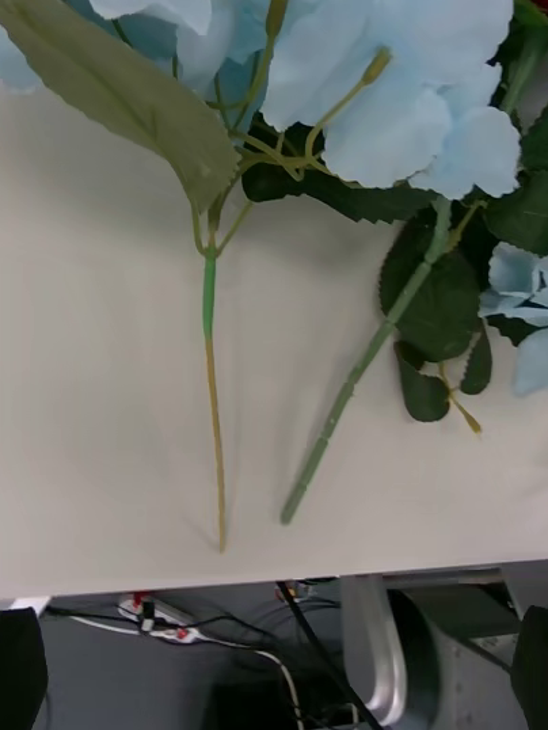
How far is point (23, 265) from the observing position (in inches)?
8.07

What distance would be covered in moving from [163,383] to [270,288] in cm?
6.4

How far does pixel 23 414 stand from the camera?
23.0cm

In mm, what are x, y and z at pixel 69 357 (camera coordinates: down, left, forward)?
(-3, 86, 225)

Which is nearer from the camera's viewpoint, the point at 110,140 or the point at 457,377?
the point at 110,140

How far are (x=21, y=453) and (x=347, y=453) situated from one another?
0.526 ft

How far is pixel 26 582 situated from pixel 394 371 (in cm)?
21.4

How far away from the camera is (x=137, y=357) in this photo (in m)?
0.233

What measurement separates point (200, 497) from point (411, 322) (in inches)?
5.38

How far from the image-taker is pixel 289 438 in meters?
0.273

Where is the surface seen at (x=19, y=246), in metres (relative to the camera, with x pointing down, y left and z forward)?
(-0.045, 0.096, 0.202)

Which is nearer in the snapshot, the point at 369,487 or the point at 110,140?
the point at 110,140

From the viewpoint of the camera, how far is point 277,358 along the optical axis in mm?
251

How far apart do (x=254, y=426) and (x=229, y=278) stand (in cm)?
7.7

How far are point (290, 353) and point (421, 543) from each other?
6.54 inches

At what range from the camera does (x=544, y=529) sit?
36.3cm

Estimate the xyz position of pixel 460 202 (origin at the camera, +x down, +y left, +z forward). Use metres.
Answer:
(-0.072, -0.083, 0.235)

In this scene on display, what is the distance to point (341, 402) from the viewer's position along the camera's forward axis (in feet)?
0.881

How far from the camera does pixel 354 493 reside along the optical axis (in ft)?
0.987

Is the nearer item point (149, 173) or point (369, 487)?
point (149, 173)

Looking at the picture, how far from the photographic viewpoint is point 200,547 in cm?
28.7
